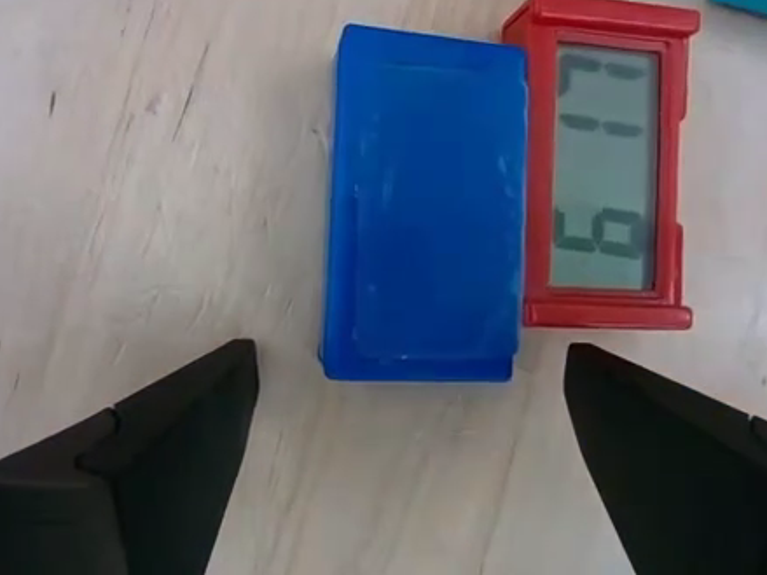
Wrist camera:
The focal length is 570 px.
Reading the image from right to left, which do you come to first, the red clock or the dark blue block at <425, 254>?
the red clock
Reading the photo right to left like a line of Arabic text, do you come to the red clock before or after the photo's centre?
before
